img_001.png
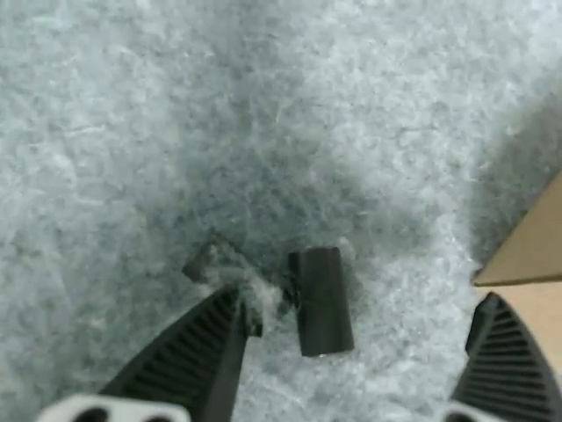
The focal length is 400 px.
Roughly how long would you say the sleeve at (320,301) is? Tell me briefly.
It measures roughly 1.3 inches.
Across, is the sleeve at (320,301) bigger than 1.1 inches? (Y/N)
N
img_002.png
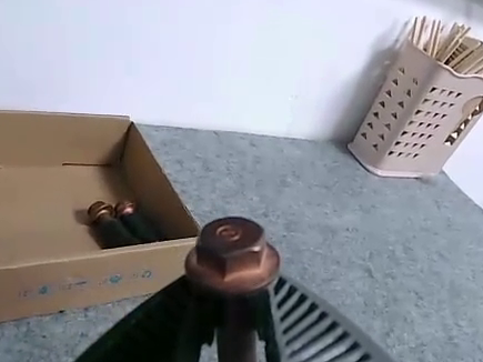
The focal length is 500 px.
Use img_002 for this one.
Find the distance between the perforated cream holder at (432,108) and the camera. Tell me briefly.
About 23.0 inches from the camera.
